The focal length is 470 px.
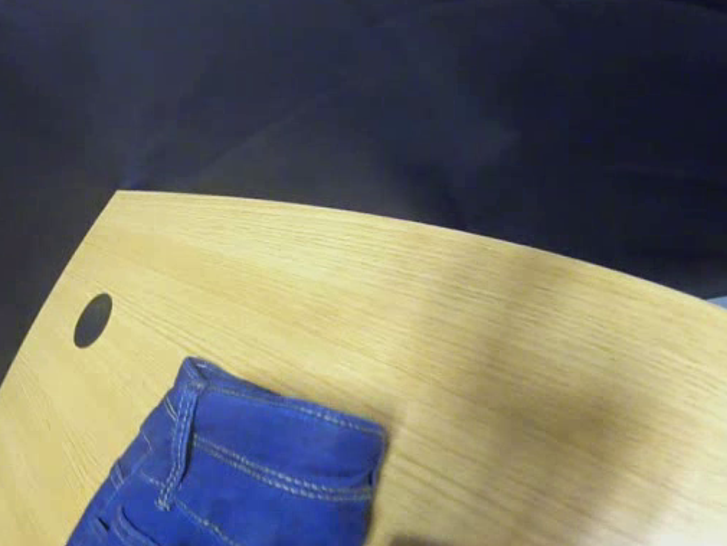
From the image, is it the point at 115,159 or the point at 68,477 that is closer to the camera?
the point at 68,477

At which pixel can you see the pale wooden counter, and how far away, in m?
(621, 419), 0.152 m

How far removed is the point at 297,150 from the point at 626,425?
0.517 metres

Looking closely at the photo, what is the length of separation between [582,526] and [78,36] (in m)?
0.602

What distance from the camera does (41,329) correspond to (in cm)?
40.7

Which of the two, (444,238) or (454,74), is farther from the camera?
(454,74)

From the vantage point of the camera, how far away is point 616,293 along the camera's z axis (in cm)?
18.4

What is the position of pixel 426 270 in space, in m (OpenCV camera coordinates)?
(0.032, -0.002, 0.233)

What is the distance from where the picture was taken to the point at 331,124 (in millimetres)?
564

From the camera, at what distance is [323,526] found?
139 millimetres

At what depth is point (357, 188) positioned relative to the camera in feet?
2.093

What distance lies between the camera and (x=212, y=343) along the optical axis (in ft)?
0.881

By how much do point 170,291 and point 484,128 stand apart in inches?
19.96

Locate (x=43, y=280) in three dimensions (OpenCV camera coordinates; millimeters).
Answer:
(-355, -8, 437)

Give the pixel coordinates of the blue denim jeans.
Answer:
(225, 520)

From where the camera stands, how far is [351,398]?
20.6 centimetres

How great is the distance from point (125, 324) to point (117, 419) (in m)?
0.092

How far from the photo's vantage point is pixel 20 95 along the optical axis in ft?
1.192

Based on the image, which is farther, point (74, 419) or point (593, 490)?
point (74, 419)
